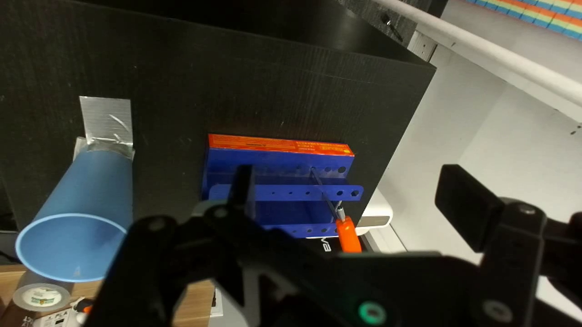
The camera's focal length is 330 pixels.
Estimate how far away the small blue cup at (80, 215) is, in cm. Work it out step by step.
Real span ≈ 12.8 cm
Opposite edges: (50, 278), (112, 151)
Span in pixels = √((112 - 50)² + (278 - 151)²) = 141 px
Distance from the camera = focal length × real span / span in pixels = 330 × 12.8 / 141 = 30.0 cm
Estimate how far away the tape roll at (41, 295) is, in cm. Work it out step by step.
Real span ≈ 11.8 cm
Opposite edges: (17, 287), (68, 302)
Span in pixels = √((68 - 17)² + (302 - 287)²) = 53 px
Distance from the camera = focal length × real span / span in pixels = 330 × 11.8 / 53 = 73.5 cm
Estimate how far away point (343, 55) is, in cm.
35.5
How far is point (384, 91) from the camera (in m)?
0.392
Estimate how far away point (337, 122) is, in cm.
40.2
